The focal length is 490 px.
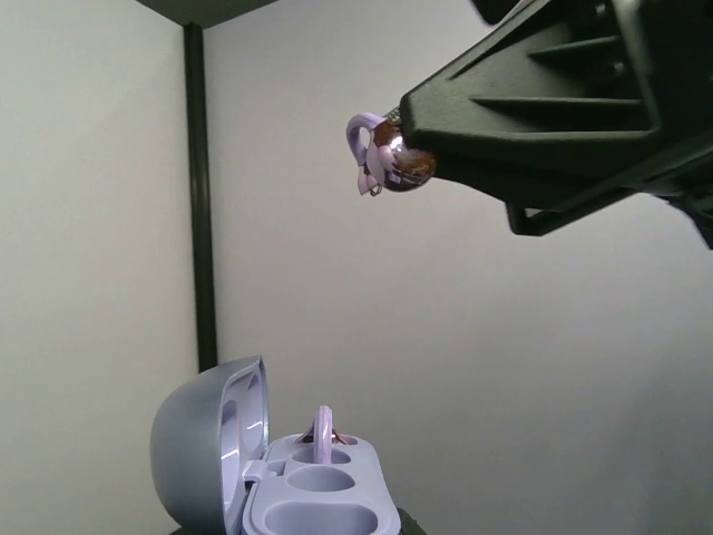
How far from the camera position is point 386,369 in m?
0.75

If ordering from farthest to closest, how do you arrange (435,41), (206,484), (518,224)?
(435,41) > (518,224) > (206,484)

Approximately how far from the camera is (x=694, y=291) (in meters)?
0.58

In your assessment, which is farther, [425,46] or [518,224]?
[425,46]

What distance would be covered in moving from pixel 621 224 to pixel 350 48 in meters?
0.47

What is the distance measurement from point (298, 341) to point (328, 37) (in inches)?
19.87

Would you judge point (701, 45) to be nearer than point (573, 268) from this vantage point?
Yes

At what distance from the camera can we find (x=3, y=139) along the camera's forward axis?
0.60m

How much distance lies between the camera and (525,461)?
657 mm

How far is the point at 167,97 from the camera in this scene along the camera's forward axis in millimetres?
858

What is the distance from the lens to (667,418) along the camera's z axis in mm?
591

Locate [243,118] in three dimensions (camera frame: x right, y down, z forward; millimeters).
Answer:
(-207, -270, 868)

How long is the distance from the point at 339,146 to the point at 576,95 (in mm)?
659

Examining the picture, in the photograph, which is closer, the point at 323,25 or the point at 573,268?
the point at 573,268

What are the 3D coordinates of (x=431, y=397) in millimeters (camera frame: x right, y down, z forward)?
(108, 189, 713)

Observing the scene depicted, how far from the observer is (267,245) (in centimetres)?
84.5

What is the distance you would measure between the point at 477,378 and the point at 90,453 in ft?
1.89

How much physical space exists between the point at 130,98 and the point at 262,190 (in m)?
0.26

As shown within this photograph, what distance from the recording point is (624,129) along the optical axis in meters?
0.14

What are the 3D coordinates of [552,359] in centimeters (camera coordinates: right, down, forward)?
(25.1, 11.9, 64.3)

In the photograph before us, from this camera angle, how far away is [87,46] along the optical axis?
2.340 feet

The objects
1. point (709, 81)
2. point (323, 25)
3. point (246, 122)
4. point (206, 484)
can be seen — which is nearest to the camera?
point (206, 484)

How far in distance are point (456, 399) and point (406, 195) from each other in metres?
0.30
